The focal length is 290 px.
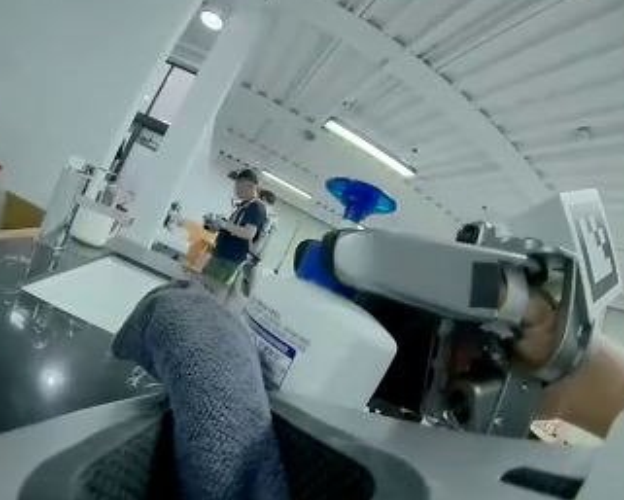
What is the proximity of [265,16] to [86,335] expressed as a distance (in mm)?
2681

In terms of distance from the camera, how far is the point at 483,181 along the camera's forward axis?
11.391ft

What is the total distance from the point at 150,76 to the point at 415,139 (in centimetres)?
296.1

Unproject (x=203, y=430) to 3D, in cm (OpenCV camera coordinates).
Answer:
(-2.9, 5.4, 7.4)

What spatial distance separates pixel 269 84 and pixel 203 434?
12.515 ft

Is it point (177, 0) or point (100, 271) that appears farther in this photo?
point (177, 0)

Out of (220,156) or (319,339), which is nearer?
(319,339)

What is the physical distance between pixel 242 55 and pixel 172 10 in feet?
3.35

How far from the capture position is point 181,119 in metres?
1.80

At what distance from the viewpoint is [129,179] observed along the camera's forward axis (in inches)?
186.73

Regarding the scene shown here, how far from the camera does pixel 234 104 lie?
3738 mm

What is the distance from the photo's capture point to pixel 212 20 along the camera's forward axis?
8.769 feet

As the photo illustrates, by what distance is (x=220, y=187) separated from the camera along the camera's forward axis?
14.184ft

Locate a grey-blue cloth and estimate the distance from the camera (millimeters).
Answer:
(208, 370), 84 millimeters

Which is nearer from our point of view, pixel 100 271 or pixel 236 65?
pixel 100 271

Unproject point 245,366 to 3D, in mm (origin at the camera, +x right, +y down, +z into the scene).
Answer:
(-20, 39, 92)

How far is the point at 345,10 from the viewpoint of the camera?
6.219 feet

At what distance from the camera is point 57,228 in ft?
1.25
